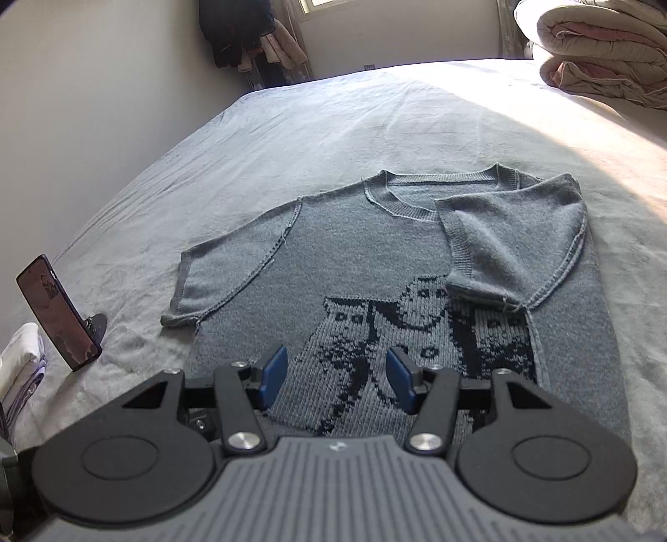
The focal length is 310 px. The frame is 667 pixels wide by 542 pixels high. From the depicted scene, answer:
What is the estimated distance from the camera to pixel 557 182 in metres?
0.269

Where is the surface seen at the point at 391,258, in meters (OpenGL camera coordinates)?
(0.053, 0.018, -0.292)

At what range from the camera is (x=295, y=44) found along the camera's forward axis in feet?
6.234

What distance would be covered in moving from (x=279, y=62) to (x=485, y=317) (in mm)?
2549

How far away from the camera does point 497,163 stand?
366 millimetres

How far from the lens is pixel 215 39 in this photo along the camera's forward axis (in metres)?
1.698

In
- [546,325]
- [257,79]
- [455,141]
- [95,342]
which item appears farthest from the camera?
[257,79]

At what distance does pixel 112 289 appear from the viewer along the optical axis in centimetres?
43.3

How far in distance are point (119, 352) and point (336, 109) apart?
0.765m

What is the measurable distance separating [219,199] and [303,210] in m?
0.222

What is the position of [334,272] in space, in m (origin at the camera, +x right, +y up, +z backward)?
(-0.001, 0.005, -0.299)

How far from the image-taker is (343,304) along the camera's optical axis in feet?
0.875

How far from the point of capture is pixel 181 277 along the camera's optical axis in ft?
1.236

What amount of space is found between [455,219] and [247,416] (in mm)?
283

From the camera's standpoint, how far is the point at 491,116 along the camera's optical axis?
487mm

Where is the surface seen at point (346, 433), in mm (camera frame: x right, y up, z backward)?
(7, -103, -186)

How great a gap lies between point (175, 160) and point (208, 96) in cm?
138.4

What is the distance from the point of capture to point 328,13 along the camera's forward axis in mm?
1761

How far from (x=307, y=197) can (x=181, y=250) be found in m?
0.211

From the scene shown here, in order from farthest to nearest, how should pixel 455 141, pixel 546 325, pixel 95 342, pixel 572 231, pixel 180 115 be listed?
1. pixel 180 115
2. pixel 455 141
3. pixel 95 342
4. pixel 572 231
5. pixel 546 325

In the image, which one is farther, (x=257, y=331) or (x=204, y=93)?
(x=204, y=93)

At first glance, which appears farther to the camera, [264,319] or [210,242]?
[210,242]

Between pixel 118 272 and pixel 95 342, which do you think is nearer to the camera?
pixel 95 342
